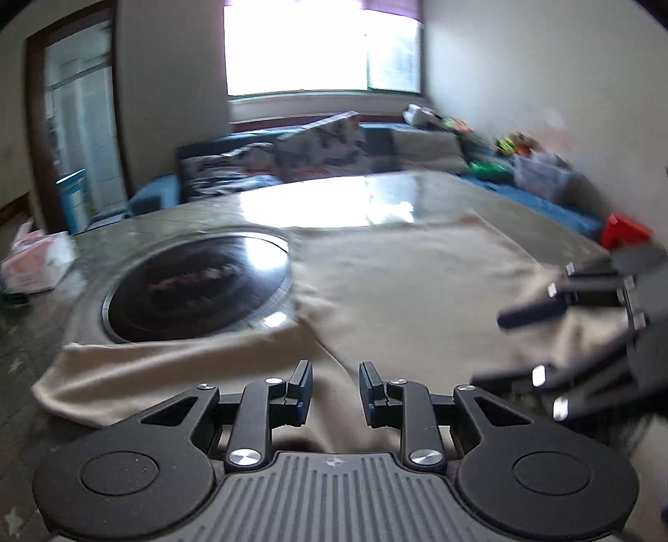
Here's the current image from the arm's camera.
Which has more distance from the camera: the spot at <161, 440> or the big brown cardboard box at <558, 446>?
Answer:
No big brown cardboard box visible.
Is a cream shirt in the frame? Yes or no?
Answer:
Yes.
